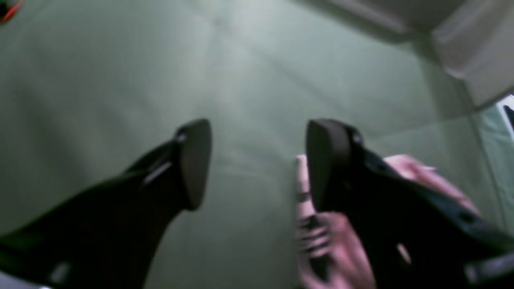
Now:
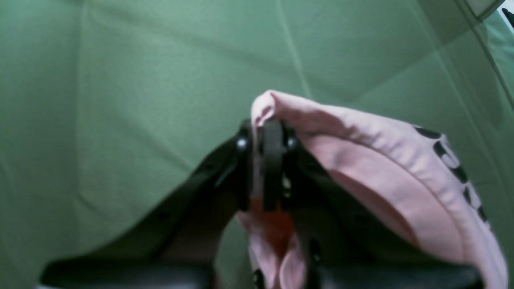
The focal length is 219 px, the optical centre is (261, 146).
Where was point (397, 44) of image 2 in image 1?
[411, 110]
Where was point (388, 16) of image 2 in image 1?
[407, 90]
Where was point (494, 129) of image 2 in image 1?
[473, 188]
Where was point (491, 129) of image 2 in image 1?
[471, 187]
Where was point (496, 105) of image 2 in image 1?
[477, 172]
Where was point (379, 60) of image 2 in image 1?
[397, 117]
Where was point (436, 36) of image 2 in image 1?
[439, 113]
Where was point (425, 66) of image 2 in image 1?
[428, 131]
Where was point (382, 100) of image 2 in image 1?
[395, 143]
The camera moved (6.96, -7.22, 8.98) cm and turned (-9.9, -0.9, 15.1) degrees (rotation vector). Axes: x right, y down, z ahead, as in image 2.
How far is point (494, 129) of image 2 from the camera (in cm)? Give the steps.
Match in image 1: (473, 188)
Lens distortion: too large to triangulate
Depth by eye ≈ 30.1 cm
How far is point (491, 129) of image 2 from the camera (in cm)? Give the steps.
Match in image 1: (471, 187)
Lens distortion: too large to triangulate
Depth by eye ≈ 30.0 cm
